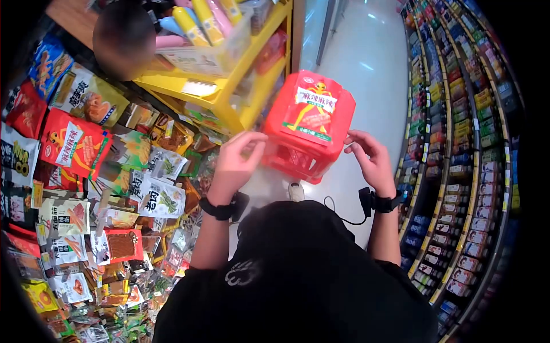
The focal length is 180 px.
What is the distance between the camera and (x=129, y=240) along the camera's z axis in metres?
0.63

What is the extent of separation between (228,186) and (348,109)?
51.9 cm

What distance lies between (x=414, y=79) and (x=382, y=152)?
241.3 cm

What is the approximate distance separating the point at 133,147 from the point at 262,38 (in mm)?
685

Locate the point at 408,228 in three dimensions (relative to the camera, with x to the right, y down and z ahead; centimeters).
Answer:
(114.8, 47.9, 96.5)

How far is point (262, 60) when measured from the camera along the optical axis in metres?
0.59

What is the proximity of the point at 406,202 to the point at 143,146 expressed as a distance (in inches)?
76.43

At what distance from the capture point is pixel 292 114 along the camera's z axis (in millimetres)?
579

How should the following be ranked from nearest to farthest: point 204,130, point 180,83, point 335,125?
point 180,83, point 335,125, point 204,130

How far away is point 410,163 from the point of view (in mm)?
1277

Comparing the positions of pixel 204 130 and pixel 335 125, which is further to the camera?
pixel 204 130

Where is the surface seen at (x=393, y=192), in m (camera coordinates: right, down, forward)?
(0.287, 0.055, 0.307)

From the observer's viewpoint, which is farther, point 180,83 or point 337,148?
point 337,148

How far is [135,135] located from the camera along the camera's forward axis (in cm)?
64.5

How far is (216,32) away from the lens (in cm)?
28.0

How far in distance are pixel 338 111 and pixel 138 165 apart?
869 mm

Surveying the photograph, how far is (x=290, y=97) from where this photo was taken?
0.59 meters

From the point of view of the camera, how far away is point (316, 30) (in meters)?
1.12

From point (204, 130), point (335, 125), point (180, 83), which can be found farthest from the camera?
point (204, 130)

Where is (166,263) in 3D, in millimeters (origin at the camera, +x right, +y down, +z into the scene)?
(-962, 953, 1365)

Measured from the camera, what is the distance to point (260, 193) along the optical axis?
159.5 centimetres

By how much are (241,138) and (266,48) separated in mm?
440
